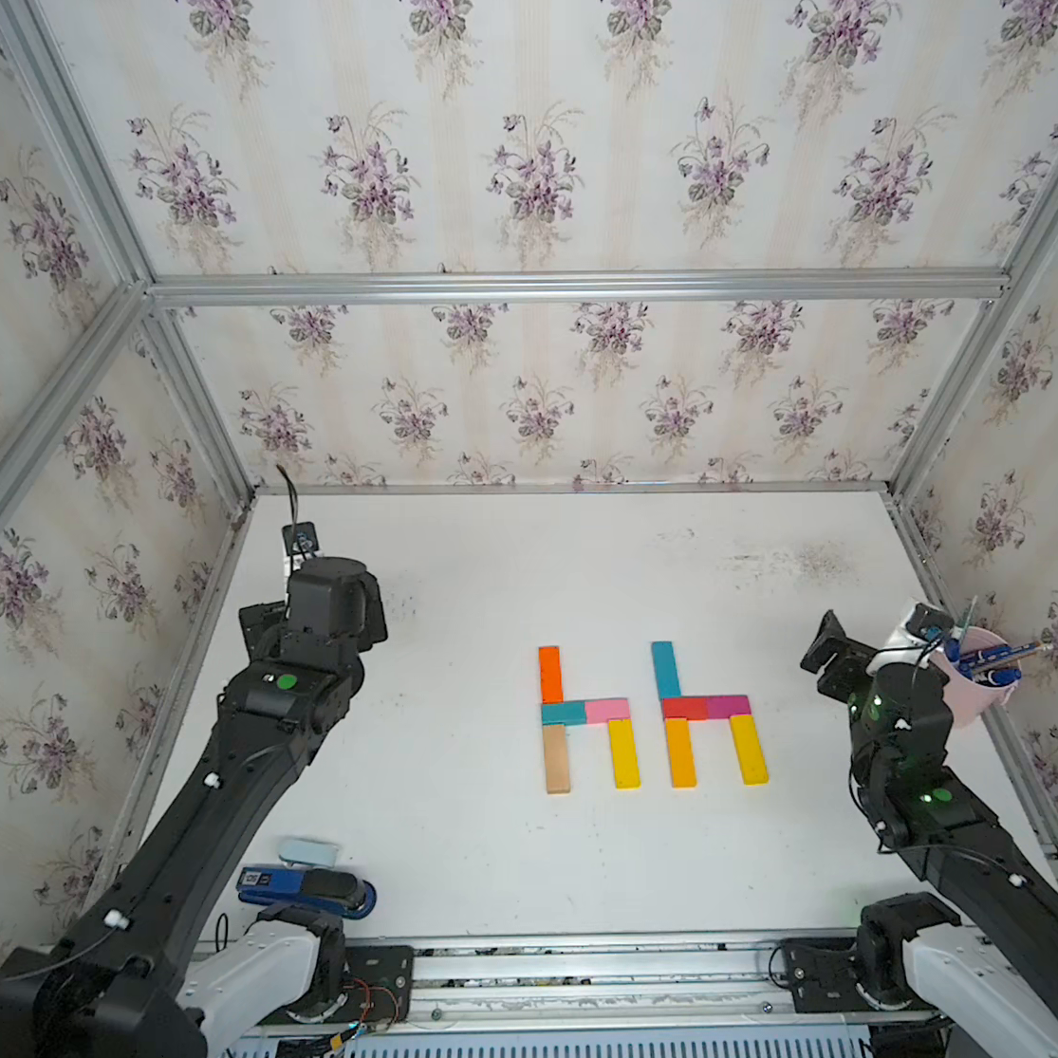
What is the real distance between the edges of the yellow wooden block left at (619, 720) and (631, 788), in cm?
8.8
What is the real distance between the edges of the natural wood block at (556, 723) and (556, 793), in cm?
9.2
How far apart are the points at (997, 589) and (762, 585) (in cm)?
34.4
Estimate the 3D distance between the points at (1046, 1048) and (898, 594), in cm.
69.3
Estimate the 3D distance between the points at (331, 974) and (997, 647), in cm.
87.1
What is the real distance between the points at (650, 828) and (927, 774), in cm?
34.3
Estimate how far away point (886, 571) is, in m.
1.125
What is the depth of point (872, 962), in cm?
67.0
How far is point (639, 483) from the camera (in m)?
1.277
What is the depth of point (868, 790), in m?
0.636
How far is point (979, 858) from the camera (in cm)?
54.8
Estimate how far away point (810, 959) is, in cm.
75.7
